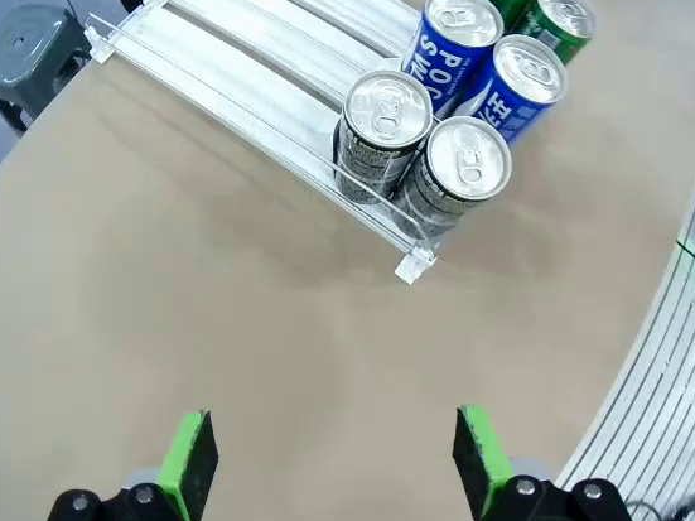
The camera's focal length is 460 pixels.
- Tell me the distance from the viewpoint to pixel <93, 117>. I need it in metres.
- 0.362 m.
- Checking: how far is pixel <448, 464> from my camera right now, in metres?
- 0.343 m.
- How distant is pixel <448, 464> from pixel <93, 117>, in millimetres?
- 438 mm.
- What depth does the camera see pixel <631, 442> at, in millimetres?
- 496 mm.
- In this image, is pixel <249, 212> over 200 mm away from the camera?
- Yes.
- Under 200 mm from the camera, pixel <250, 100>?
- No.
